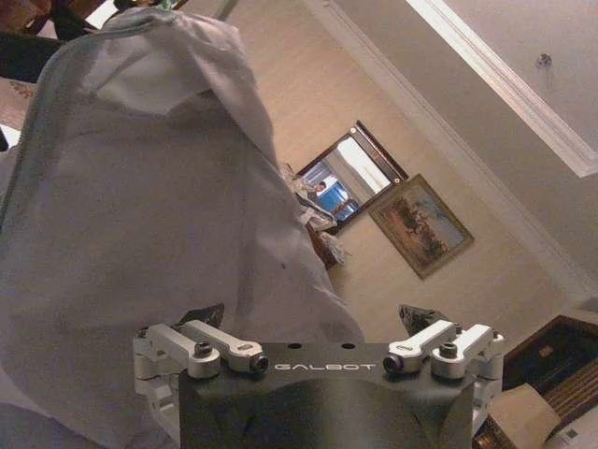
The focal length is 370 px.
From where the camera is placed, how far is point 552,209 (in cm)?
302.0

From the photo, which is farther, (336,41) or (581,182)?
(336,41)

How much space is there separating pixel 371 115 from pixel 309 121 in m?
0.630

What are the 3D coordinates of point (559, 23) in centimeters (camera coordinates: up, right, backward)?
(110.0, 142.9, -195.8)

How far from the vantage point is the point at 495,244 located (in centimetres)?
342.7

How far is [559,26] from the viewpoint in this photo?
77.43 inches

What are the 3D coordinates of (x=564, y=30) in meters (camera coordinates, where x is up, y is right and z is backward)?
(1.064, 1.459, -1.957)

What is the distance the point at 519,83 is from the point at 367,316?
2.298m

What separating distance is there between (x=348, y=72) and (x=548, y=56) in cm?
197.4

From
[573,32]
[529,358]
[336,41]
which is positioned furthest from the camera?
[336,41]

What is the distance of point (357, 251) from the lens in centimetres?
361.5

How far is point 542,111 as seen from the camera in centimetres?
246.0

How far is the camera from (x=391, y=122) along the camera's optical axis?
12.024ft

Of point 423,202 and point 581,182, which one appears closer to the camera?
point 581,182

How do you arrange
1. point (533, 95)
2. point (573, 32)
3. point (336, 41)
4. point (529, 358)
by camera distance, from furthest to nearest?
point (336, 41) > point (529, 358) > point (533, 95) > point (573, 32)

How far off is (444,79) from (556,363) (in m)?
2.611

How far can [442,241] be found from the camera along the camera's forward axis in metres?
3.496

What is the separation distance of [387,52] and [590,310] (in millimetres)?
2933

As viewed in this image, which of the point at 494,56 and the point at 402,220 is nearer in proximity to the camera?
the point at 494,56

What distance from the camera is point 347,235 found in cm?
364.2

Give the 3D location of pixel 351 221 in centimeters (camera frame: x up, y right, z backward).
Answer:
(6.0, 56.6, -363.9)

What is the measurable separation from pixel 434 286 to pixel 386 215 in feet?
2.672

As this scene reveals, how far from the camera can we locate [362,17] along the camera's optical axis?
352.5 centimetres
